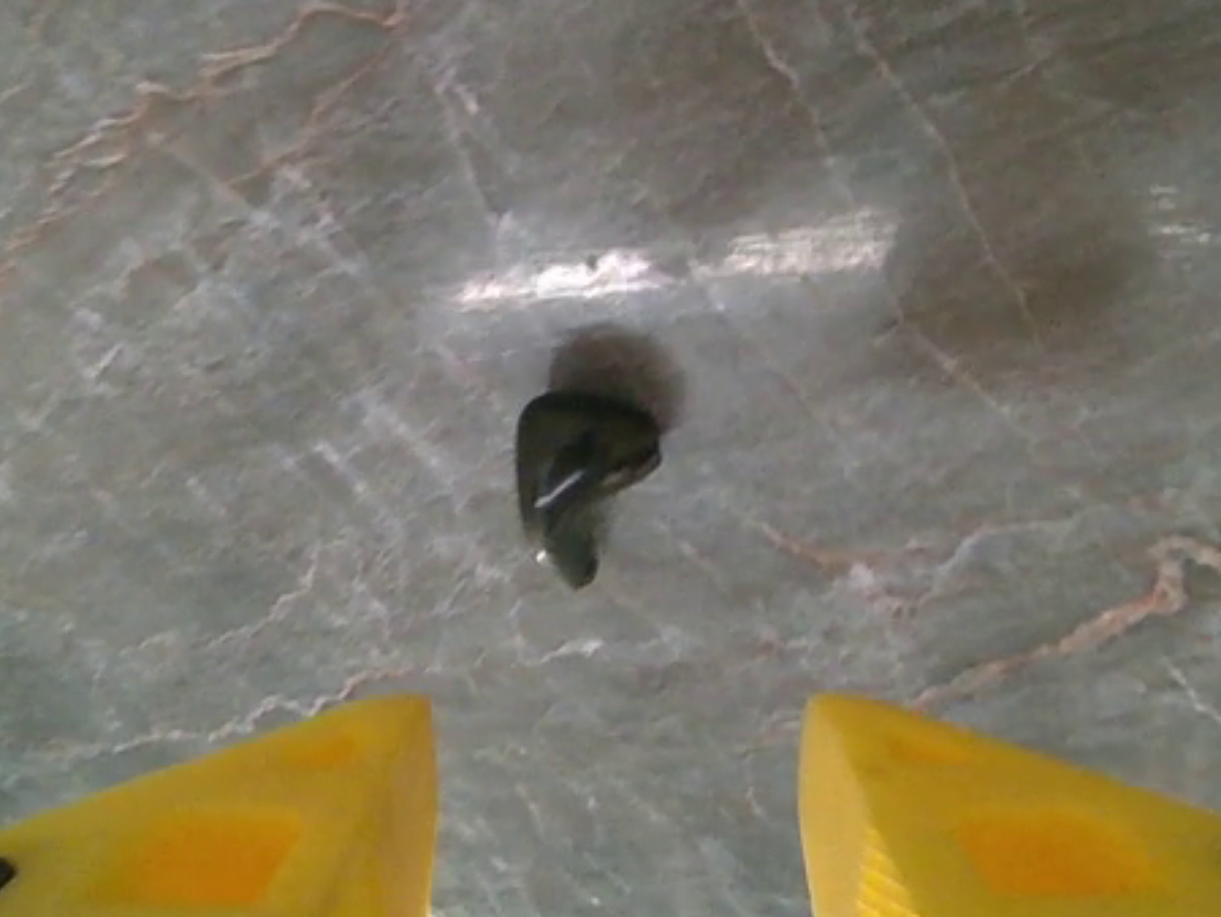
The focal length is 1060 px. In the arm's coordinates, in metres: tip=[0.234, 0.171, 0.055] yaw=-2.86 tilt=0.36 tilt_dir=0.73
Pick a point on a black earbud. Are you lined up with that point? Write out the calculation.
Black earbud: at (584, 470)
Going straight down, the gripper lands at: (726, 467)
Gap right in the image ≈ -0.013 m
Gap up in the image ≈ 0.005 m
Image right, in the arm's axes = (cos(yaw), sin(yaw)) = (cos(-2.86), sin(-2.86)) = (-0.961, -0.278)
Image up, in the arm's axes = (-sin(yaw), cos(yaw)) = (0.278, -0.961)
Move = gap right · image right + gap up · image up = -0.013 · (-0.961, -0.278) + 0.005 · (0.278, -0.961) = (0.014, -0.001) m
New position = tip + move = (0.234, 0.171) + (0.014, -0.001) = (0.248, 0.170) m
Distance to move = √(0.014² + (-0.001)²) = 0.014 m
Lined up (within 0.02 m)? 0.014 < 0.02, so yes
